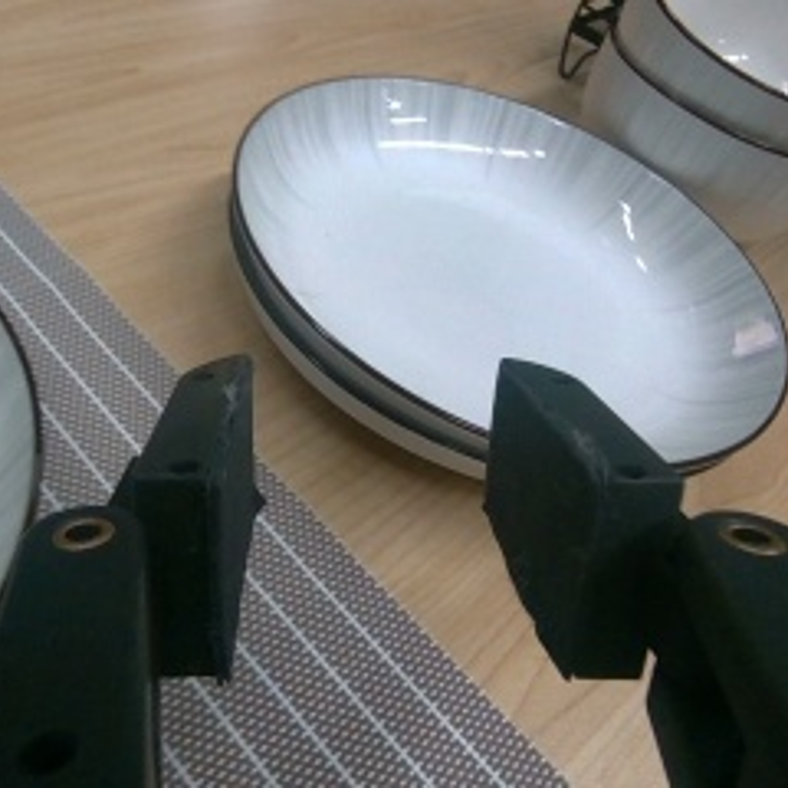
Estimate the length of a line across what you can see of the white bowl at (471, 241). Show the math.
True span ≈ 17.0 cm
Edge pixels: (238, 166), (784, 393)
Span in the image = √((784 - 238)² + (393 - 166)²) = 591 px
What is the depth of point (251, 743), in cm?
15.0
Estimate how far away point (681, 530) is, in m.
0.061
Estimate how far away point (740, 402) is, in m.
0.205
